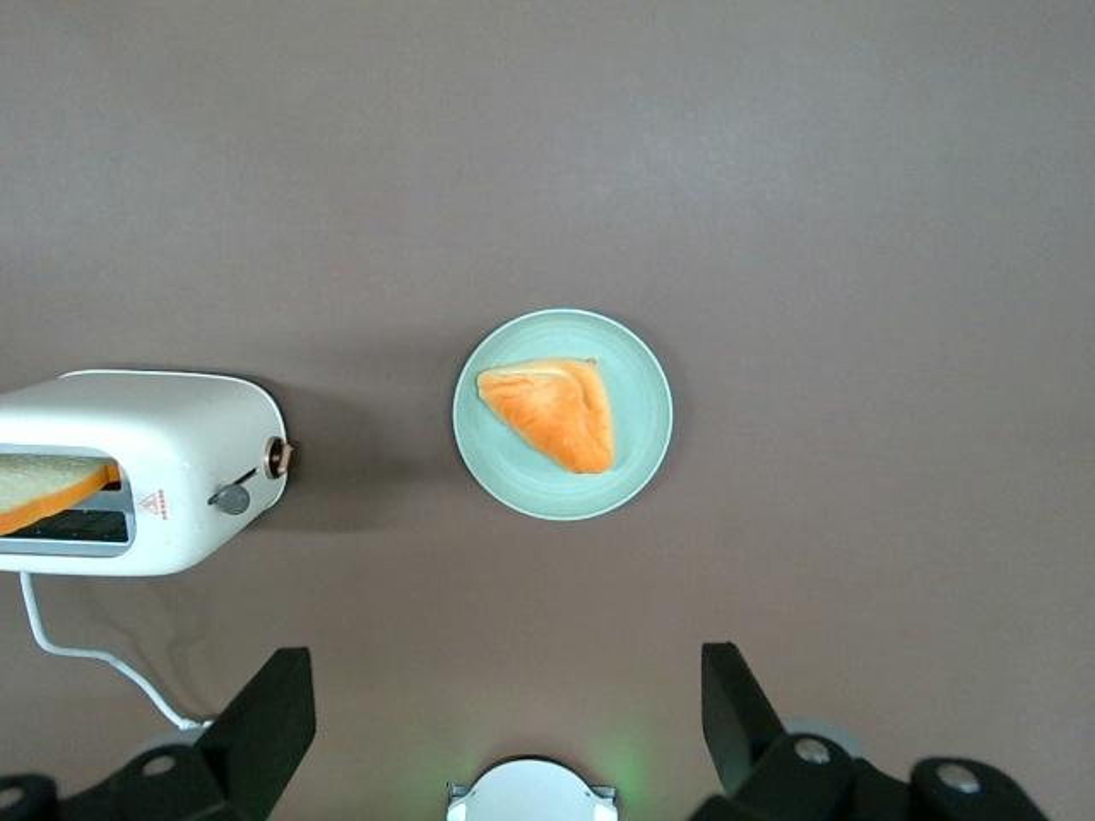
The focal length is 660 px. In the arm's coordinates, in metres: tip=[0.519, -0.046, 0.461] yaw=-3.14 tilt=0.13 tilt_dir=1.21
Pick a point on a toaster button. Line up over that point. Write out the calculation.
Toaster button: pixel (228, 496)
Where the gripper would land: (569, 344)
Gap right in the picture ≈ -0.257 m
Gap up in the picture ≈ -0.093 m
Picture right, in the arm's axes = (cos(yaw), sin(yaw)) = (cos(-3.14), sin(-3.14)) = (-1.000, -0.002)
Picture up, in the arm's axes = (-sin(yaw), cos(yaw)) = (0.002, -1.000)
Move = gap right × picture right + gap up × picture up = -0.257 × (-1.000, -0.002) + (-0.093) × (0.002, -1.000) = (0.257, 0.094) m
New position = tip + move = (0.519, -0.046) + (0.257, 0.094) = (0.776, 0.048) m
Distance to move = √(0.257² + 0.094²) = 0.274 m
Lined up before the move (within 0.02 m)? 0.274 ≥ 0.02, so no
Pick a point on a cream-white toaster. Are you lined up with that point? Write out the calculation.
Cream-white toaster: pixel (165, 430)
Where the gripper would land: (569, 344)
Gap right in the picture ≈ -0.296 m
Gap up in the picture ≈ -0.039 m
Picture right, in the arm's axes = (cos(yaw), sin(yaw)) = (cos(-3.14), sin(-3.14)) = (-1.000, -0.002)
Picture up, in the arm's axes = (-sin(yaw), cos(yaw)) = (0.002, -1.000)
Move = gap right × picture right + gap up × picture up = -0.296 × (-1.000, -0.002) + (-0.039) × (0.002, -1.000) = (0.296, 0.040) m
New position = tip + move = (0.519, -0.046) + (0.296, 0.040) = (0.815, -0.006) m
Distance to move = √(0.296² + 0.040²) = 0.299 m
Lined up (within 0.02 m)? 0.299 ≥ 0.02, so no
